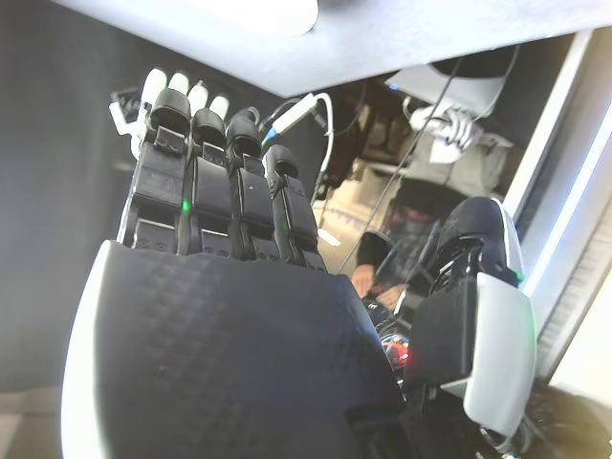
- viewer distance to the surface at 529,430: 0.399 m
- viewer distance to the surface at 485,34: 0.291 m
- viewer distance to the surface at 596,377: 0.355 m
